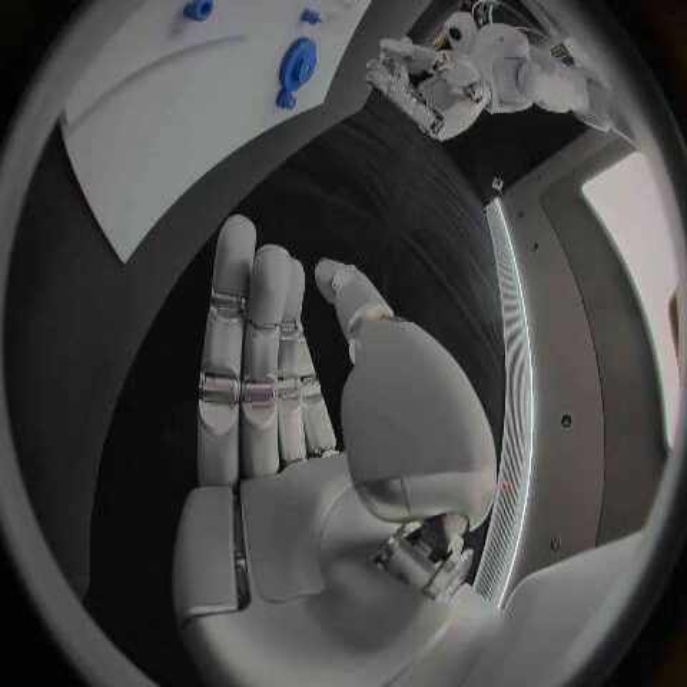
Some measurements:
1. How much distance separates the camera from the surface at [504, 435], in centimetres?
The surface at [504, 435] sits about 101.4 centimetres away.
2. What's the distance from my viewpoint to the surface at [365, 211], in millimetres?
808 millimetres or so.
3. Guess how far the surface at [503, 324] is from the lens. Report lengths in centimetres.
Its depth is about 139.8 centimetres.
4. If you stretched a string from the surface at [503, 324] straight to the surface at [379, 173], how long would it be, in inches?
Around 59.7 inches, point to point.
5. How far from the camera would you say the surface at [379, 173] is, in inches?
Around 37.0 inches.
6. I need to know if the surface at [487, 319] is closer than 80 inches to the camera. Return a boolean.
true
